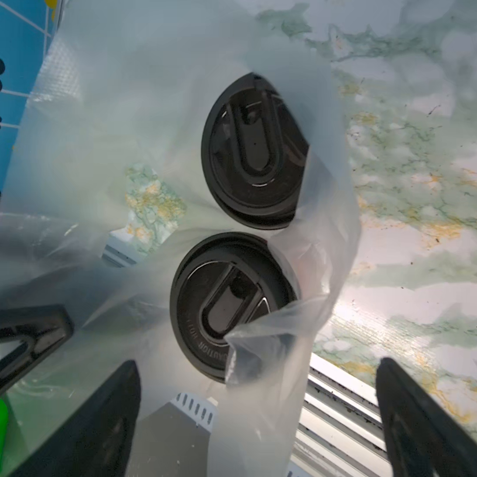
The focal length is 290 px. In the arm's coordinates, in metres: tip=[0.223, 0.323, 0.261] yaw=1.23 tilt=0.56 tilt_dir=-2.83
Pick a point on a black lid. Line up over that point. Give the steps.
Black lid: at (257, 199)
Where the gripper would land: (329, 252)
Gap right in the picture ≈ -0.020 m
Gap up in the picture ≈ 0.054 m
Picture right, in the arm's axes = (cos(yaw), sin(yaw)) = (cos(1.23), sin(1.23)) = (0.334, 0.942)
Picture up, in the arm's axes = (-sin(yaw), cos(yaw)) = (-0.942, 0.334)
Move = gap right * picture right + gap up * picture up = -0.020 * (0.334, 0.942) + 0.054 * (-0.942, 0.334) = (-0.058, -0.001) m
New position = tip + move = (0.223, 0.323) + (-0.058, -0.001) = (0.165, 0.322) m
Length of the move = sqrt((-0.058)^2 + (-0.001)^2) = 0.058 m
Already lined up (within 0.02 m)? 0.058 >= 0.02, so no
